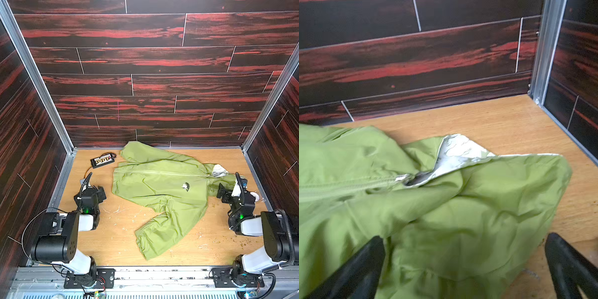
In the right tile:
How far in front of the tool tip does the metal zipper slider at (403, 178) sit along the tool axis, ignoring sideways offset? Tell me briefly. Still 10.7 cm.
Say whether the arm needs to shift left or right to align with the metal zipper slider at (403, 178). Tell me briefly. Left for the metal zipper slider at (403, 178).
